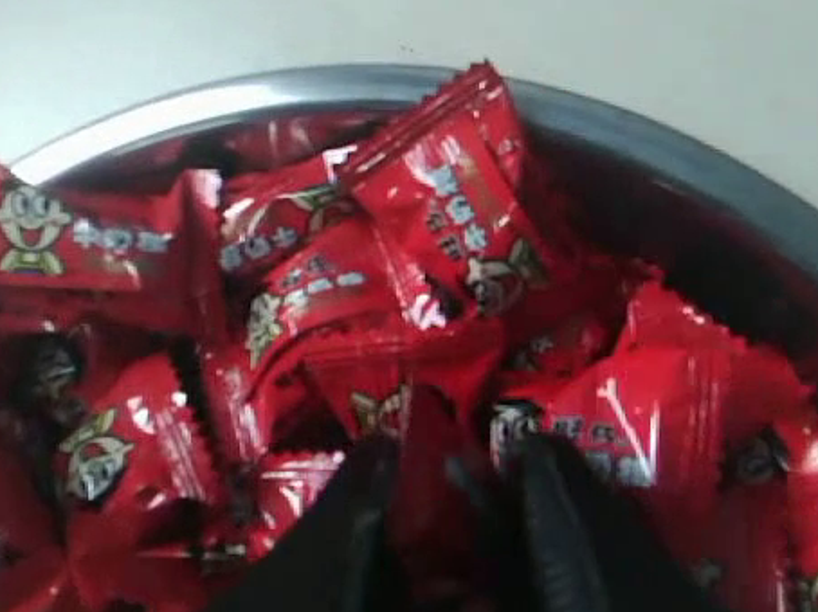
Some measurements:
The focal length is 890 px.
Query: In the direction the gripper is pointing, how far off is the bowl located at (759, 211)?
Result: Approx. 1.7 centimetres
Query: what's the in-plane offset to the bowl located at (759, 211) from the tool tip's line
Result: Right: 4.2 centimetres / up: 3.5 centimetres
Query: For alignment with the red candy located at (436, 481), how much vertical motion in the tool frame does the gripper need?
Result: Up: 0.8 centimetres
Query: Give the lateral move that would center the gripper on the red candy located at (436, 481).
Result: Left: 0.3 centimetres
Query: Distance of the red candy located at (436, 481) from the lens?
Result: Approx. 11.0 centimetres
